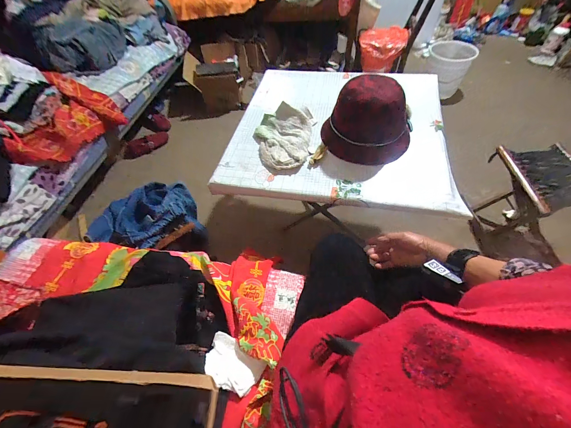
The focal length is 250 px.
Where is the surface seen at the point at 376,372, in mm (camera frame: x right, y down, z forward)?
(78, 135, 217)

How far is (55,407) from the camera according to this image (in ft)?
1.12

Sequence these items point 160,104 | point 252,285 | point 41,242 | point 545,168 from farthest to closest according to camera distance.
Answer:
point 160,104 > point 545,168 > point 41,242 > point 252,285

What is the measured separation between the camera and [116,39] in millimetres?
1228

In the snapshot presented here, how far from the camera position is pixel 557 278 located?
0.715 ft

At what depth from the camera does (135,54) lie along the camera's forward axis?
4.095ft

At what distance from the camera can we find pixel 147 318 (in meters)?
0.48

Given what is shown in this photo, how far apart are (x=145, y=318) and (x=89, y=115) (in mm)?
992

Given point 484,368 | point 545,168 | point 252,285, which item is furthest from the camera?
point 545,168

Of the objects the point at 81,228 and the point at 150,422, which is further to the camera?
the point at 81,228

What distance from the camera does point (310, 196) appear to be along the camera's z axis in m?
0.63

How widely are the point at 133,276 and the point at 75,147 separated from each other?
750 millimetres

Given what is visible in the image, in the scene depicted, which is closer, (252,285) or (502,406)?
(502,406)

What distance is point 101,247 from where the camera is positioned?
658 mm

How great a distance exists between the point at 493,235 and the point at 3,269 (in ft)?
5.39

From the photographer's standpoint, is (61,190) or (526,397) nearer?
(526,397)

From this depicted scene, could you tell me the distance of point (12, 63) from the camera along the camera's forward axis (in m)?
0.96

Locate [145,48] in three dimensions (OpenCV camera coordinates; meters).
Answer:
(-0.703, -0.837, 1.283)

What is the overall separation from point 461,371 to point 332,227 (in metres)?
1.04

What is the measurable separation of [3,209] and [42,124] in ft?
1.22

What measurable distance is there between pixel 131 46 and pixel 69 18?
9.26 inches

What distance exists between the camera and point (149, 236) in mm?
796

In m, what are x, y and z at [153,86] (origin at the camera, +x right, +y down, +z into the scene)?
(-0.714, -0.691, 1.382)
